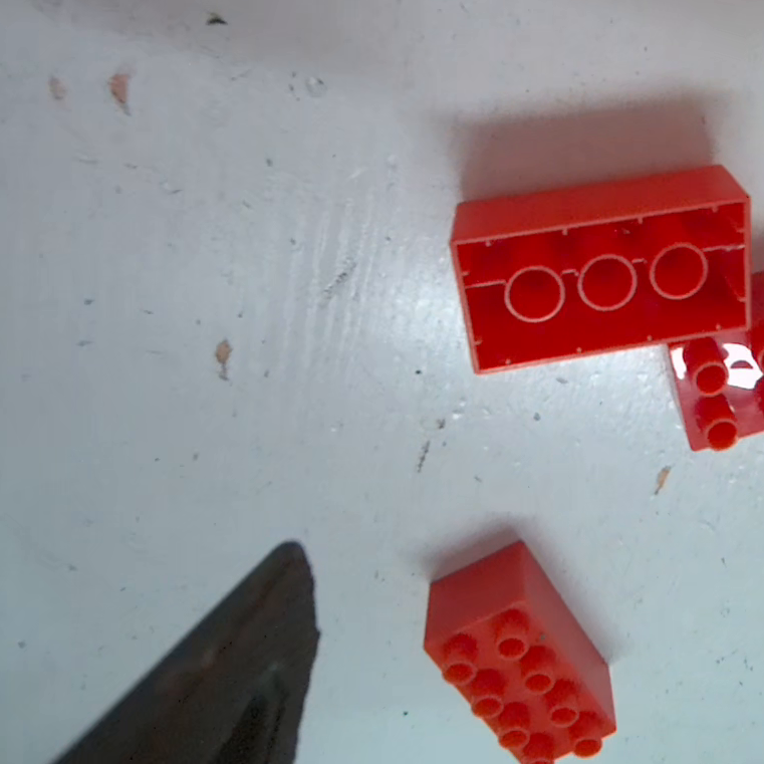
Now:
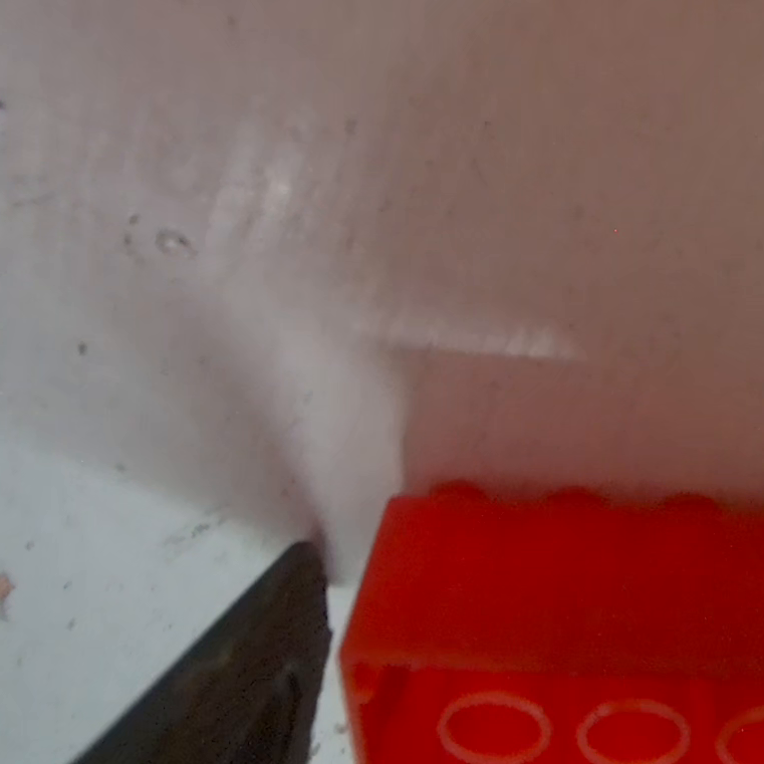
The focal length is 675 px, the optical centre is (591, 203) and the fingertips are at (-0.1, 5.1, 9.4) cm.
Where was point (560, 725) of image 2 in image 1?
[568, 283]
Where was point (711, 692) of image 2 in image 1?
[639, 241]
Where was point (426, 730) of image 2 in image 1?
[499, 298]
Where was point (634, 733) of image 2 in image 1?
[606, 280]
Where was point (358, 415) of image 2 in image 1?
[424, 173]
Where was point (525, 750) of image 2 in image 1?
[553, 307]
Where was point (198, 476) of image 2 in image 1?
[337, 238]
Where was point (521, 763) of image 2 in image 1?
[552, 316]
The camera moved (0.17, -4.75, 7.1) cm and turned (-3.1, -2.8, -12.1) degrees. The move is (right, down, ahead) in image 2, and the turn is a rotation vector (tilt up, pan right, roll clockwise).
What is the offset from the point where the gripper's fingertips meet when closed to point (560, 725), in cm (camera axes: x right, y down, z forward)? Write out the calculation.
Match in image 1: (568, 283)
Lens distortion: small
Without the rotation = (568, 283) rotated by (3.1, 2.8, 12.1) degrees = (588, 243)
Parallax in y = 243 - 725 = -482 px
Pixels from centre = 243 - 203 = 40 px
Depth = (focal length × move down - pixels from centre × move ahead) / parallax = (675 × (-4.75) - 40 × 7.1) / (-482) = (-3206.25 - 284) / (-482) = -3490.25 / (-482) = 7.2 cm
Right of the camera ≈ -0.3 cm
Down from the camera ≈ 5.2 cm
Offset = (right, down, depth) - fingertips = (-0.3, 5.2, 7.2) - (-0.1, 5.1, 9.4) = (-0.2, 0.1, -2.2) cm
Between the fingers? yes
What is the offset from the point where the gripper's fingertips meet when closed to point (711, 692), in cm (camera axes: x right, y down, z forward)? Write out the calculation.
Match in image 1: (639, 241)
Lens distortion: small
Without the rotation = (639, 241) rotated by (3.1, 2.8, 12.1) degrees = (667, 218)
Parallax in y = 218 - 692 = -474 px
Pixels from centre = 218 - 203 = 15 px
Depth = (focal length × move down - pixels from centre × move ahead) / parallax = (675 × (-4.75) - 15 × 7.1) / (-474) = (-3206.25 - 106.5) / (-474) = -3312.75 / (-474) = 7.0 cm
Right of the camera ≈ 1.2 cm
Down from the camera ≈ 4.7 cm
Offset = (right, down, depth) - fingertips = (1.2, 4.7, 7.0) - (-0.1, 5.1, 9.4) = (1.3, -0.4, -2.4) cm
Between the fingers? maybe
